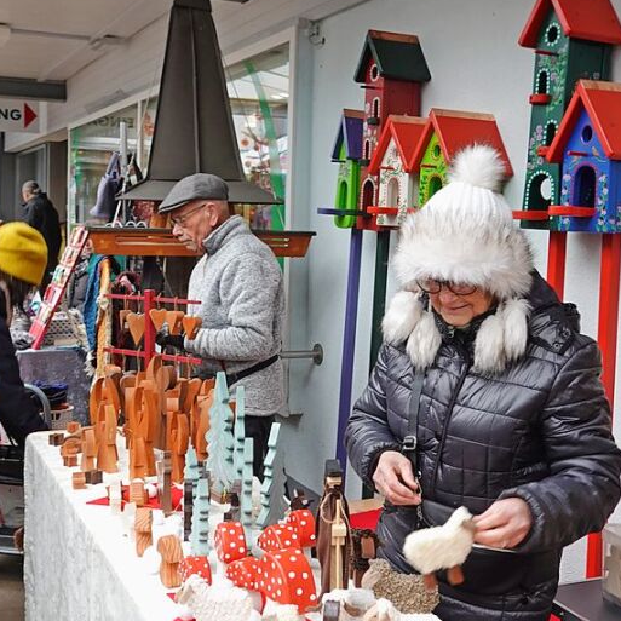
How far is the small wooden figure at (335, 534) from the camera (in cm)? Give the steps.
Endpoints: (331, 459), (331, 590)
Real span ≈ 26.1 cm
Span in the image = 590 - 459 = 131 px
Focal length ≈ 810 px
Distance = focal length × real span / span in the image = 810 × 26.1 / 131 = 161.4 cm
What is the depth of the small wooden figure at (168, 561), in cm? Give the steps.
Endpoints: (168, 534), (172, 589)
Real span ≈ 11.7 cm
Span in the image = √((172 - 168)² + (589 - 534)²) = 55 px
Distance = focal length × real span / span in the image = 810 × 11.7 / 55 = 172.3 cm
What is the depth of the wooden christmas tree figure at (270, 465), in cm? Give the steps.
Endpoints: (276, 416), (268, 525)
Real span ≈ 26.8 cm
Span in the image = √((276 - 268)² + (525 - 416)²) = 109 px
Distance = focal length × real span / span in the image = 810 × 26.8 / 109 = 199.2 cm
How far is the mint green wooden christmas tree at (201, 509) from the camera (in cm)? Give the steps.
Endpoints: (200, 465), (199, 555)
Real span ≈ 20.3 cm
Span in the image = √((200 - 199)² + (555 - 465)²) = 90 px
Distance = focal length × real span / span in the image = 810 × 20.3 / 90 = 182.7 cm
